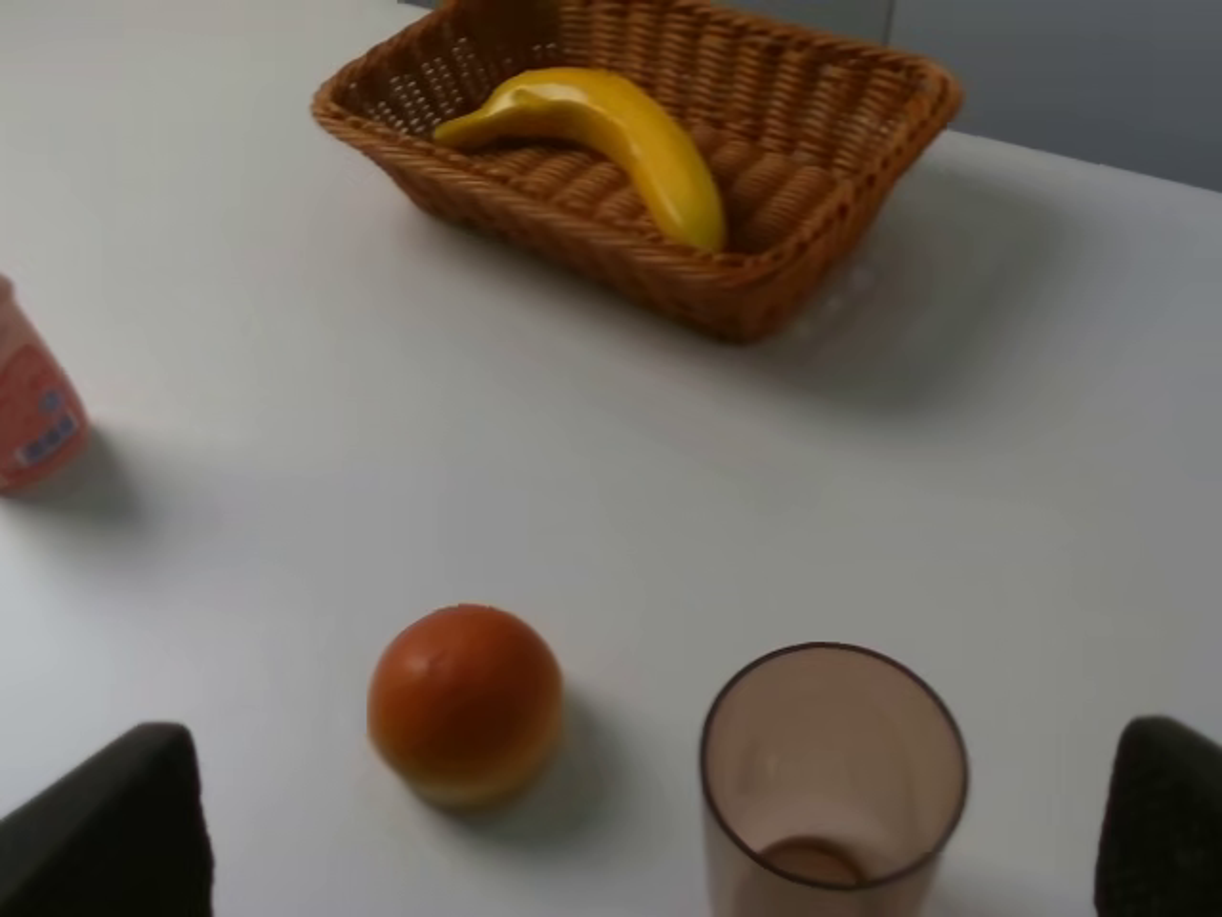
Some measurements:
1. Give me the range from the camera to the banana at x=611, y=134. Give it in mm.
Depth: 601 millimetres.
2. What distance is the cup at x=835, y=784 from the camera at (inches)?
Depth: 14.0 inches.
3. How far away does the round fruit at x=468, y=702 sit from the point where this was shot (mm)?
Its depth is about 368 millimetres.
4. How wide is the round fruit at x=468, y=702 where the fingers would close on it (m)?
My estimate is 0.064 metres.
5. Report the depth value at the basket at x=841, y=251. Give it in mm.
552 millimetres.
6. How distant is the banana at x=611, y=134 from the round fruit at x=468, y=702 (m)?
Around 0.343 metres.
